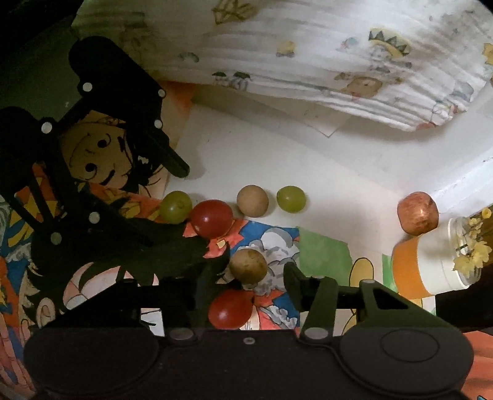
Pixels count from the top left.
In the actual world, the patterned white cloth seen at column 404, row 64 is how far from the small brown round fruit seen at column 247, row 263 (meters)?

0.201

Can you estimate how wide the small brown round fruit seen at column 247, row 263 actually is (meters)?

0.028

